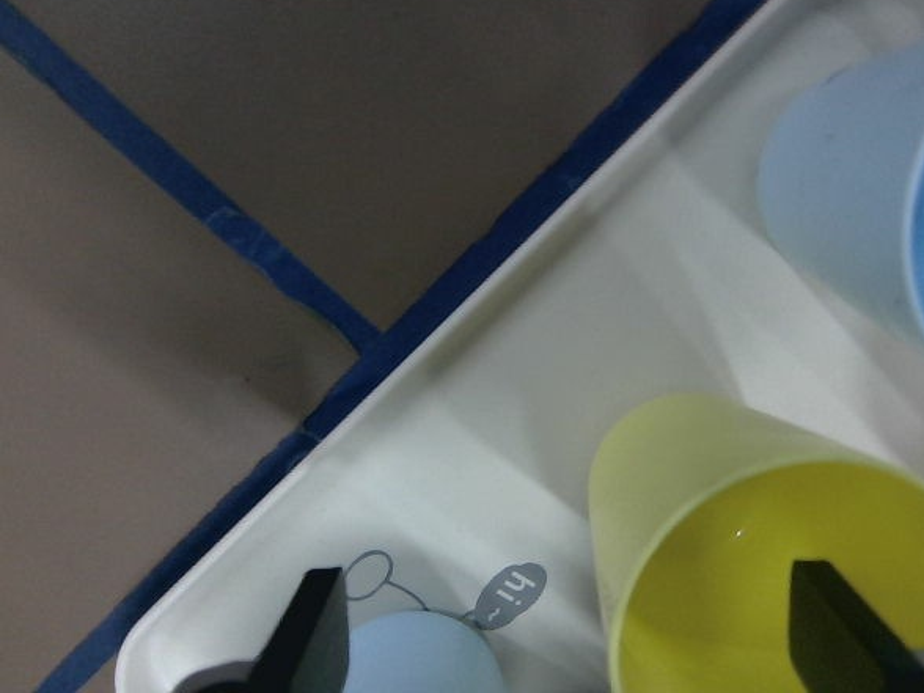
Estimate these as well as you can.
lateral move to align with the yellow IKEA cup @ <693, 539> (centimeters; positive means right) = 4.1
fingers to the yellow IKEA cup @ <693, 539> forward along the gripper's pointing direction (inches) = 2.0
